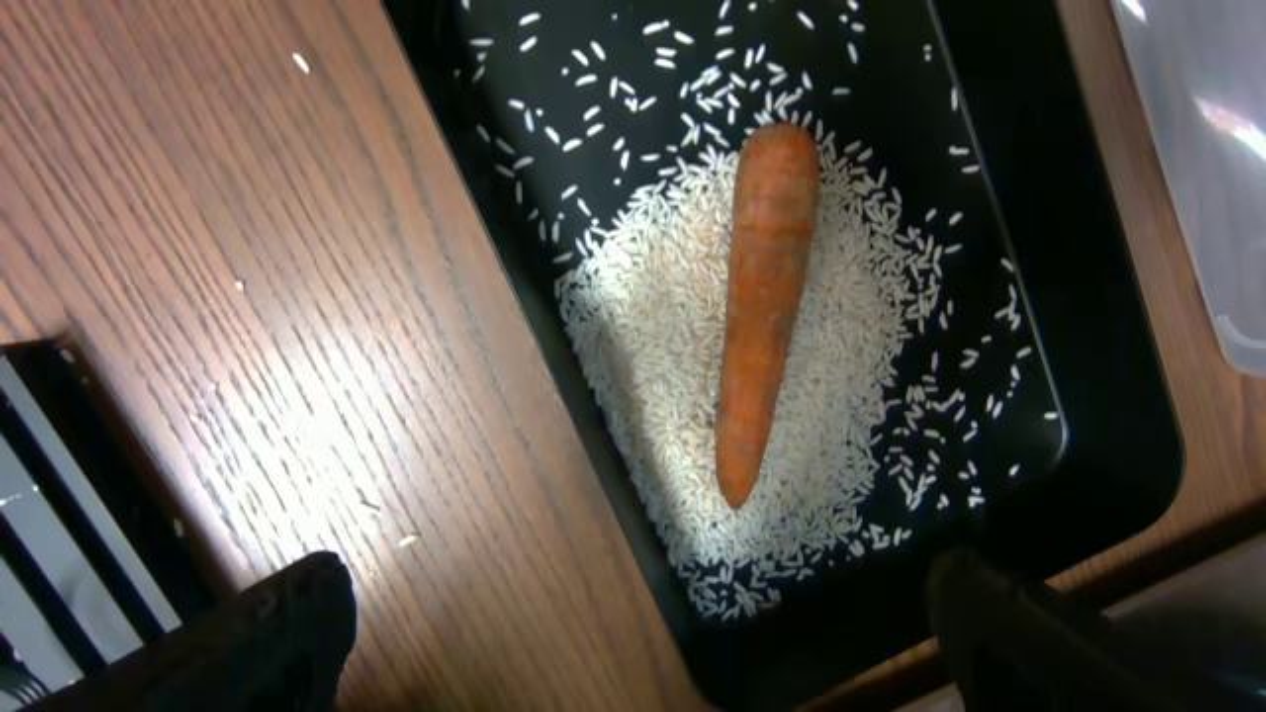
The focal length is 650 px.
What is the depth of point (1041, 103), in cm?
20.9
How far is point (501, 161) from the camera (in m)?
0.215
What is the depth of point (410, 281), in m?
0.218
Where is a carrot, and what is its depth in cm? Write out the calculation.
Pixel: (776, 186)
Endpoints: (753, 489), (781, 126)
Size in pixels = sqrt((781 - 753)**2 + (489 - 126)**2) = 364 px
Real size ~ 12.2 cm
Distance = focal length * real size / size in pixels = 650 * 12.2 / 364 = 21.8 cm
